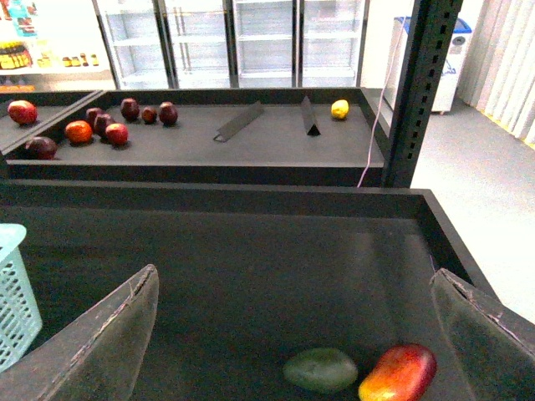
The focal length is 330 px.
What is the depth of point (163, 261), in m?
0.696
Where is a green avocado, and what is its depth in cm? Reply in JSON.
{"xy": [323, 371], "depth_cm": 44.3}
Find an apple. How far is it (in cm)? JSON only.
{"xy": [115, 131], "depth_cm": 119.5}
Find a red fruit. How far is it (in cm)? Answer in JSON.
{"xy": [22, 112], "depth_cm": 141.6}
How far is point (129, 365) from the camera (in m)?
0.083
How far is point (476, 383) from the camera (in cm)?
8.2
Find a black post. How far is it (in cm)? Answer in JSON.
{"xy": [433, 20], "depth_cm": 58.9}
